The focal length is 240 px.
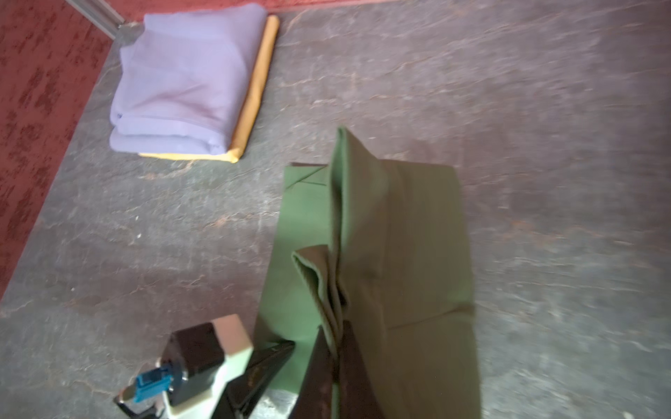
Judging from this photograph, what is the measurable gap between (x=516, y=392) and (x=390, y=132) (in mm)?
279

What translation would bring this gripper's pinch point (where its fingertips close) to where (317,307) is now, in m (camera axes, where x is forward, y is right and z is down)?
(-0.004, -0.004, -0.013)

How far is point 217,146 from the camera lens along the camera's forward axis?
0.986 ft

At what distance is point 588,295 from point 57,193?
780 millimetres

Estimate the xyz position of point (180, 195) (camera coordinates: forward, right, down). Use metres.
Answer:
(0.363, -0.232, -0.011)

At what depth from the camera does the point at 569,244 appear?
23.1cm

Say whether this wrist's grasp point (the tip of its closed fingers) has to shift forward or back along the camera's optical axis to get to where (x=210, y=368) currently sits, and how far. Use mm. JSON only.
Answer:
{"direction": "forward", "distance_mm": 52}

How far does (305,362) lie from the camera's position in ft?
0.855

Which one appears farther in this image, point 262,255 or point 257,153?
point 257,153

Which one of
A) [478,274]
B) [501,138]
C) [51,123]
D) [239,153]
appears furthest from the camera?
[51,123]

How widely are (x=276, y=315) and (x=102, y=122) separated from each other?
491mm

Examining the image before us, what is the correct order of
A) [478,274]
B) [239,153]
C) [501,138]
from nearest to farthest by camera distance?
[478,274] < [501,138] < [239,153]

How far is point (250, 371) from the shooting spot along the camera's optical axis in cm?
21.9

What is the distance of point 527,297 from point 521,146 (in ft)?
0.491

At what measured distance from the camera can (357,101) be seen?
1.072ft

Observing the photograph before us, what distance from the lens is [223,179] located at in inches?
13.82

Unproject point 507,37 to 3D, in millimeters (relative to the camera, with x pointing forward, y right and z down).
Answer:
(295, 220, -194)

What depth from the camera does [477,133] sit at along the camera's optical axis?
0.277m

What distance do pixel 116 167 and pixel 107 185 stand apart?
34mm

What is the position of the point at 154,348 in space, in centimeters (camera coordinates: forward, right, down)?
(31.3, -23.5, 18.1)

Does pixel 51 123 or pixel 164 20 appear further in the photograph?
pixel 51 123

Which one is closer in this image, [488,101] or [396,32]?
[488,101]

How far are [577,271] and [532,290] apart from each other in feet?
0.144

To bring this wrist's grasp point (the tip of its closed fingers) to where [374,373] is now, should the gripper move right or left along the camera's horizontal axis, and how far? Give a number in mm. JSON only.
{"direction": "right", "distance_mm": 31}

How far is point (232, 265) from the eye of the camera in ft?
1.032

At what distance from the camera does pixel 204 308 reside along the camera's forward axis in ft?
1.016

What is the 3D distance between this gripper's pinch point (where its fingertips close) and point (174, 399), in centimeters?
12.3
